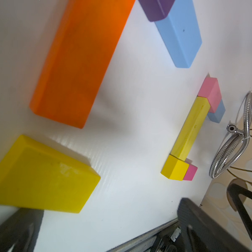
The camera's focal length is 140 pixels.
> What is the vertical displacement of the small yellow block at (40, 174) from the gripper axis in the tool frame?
up: 3.2 centimeters
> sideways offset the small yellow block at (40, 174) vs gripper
left: 3.8 centimeters
